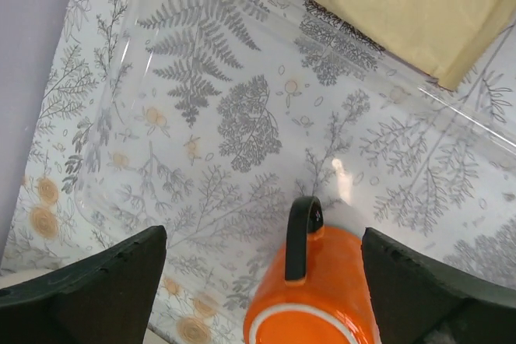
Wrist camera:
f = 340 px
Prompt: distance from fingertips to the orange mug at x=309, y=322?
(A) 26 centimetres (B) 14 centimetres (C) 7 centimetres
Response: (C)

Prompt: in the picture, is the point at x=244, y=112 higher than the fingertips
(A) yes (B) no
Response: (A)

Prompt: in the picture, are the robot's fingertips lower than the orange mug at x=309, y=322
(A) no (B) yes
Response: (A)

